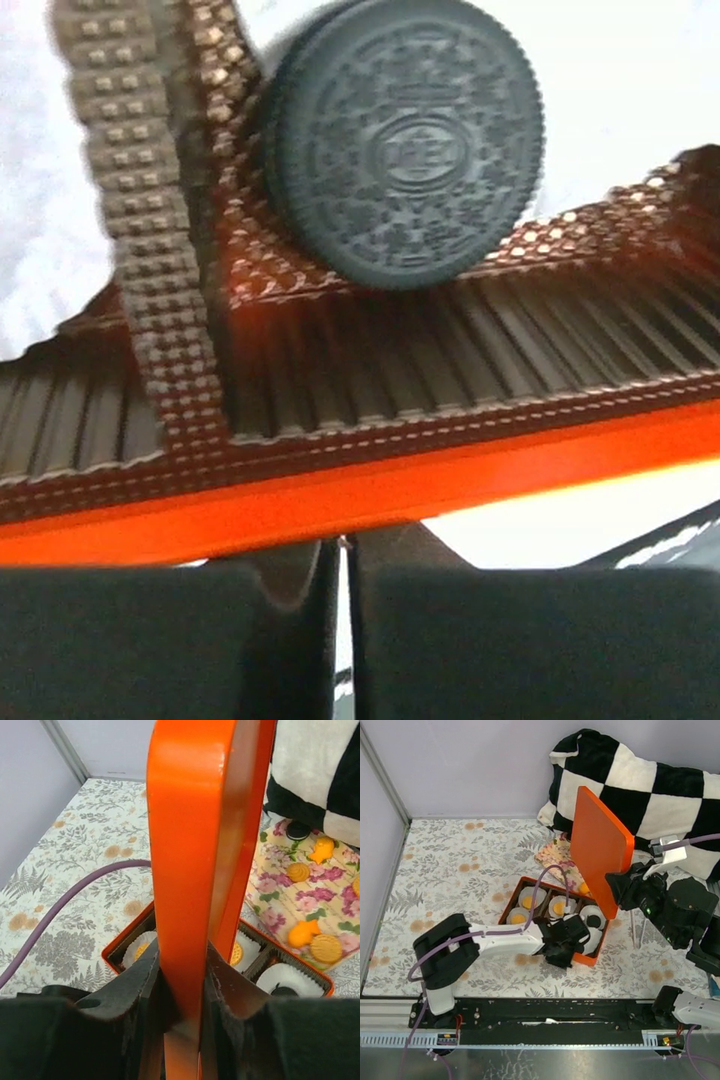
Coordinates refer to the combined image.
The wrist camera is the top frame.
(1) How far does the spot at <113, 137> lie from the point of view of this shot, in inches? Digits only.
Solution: 3.5
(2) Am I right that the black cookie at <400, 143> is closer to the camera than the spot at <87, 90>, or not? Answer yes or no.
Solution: No
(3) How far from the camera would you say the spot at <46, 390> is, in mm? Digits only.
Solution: 121
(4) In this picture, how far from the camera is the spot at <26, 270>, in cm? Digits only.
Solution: 11.6
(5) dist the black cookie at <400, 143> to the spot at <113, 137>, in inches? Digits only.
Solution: 1.8
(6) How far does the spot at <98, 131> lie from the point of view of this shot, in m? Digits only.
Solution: 0.088
